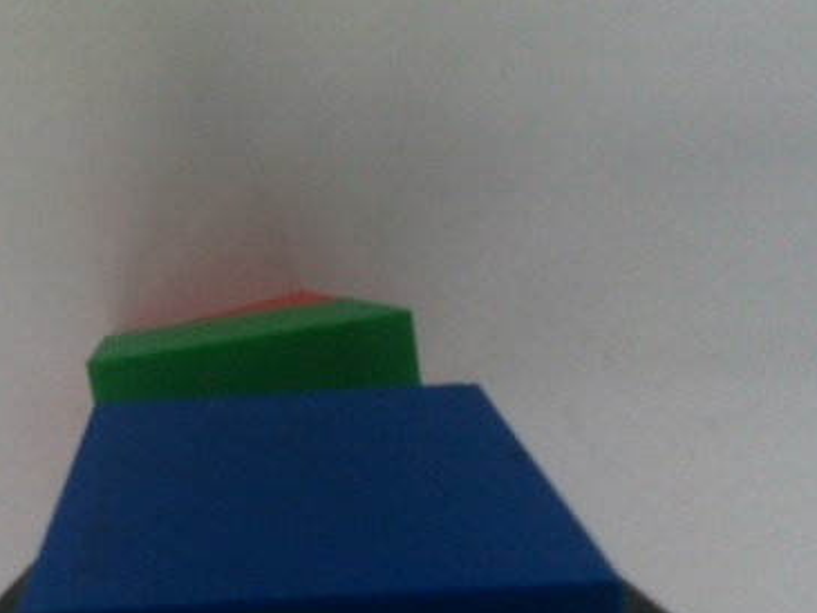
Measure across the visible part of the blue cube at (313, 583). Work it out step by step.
True size ≈ 5.7 cm
Opposite edges: (30, 583), (618, 583)
Size in the image = 618 − 30 = 588 px
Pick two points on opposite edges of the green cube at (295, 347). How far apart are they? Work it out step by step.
True size ≈ 5.7 cm
Opposite edges: (90, 358), (411, 341)
Size in the image = √((411 − 90)² + (358 − 341)²) = 321 px
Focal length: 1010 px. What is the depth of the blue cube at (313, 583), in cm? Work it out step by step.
Distance = focal length × true size ÷ size in the image = 1010 × 5.7 ÷ 588 = 9.8 cm
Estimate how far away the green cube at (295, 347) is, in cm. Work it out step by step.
Distance = focal length × true size ÷ size in the image = 1010 × 5.7 ÷ 321 = 17.9 cm
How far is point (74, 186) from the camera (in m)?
0.247
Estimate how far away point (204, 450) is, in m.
0.133
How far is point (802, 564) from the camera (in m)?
0.276
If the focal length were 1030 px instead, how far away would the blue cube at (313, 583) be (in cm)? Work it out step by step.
Distance = focal length × true size ÷ size in the image = 1030 × 5.7 ÷ 588 = 10.0 cm
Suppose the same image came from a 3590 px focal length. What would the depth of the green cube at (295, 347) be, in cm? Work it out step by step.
Distance = focal length × true size ÷ size in the image = 3590 × 5.7 ÷ 321 = 63.7 cm
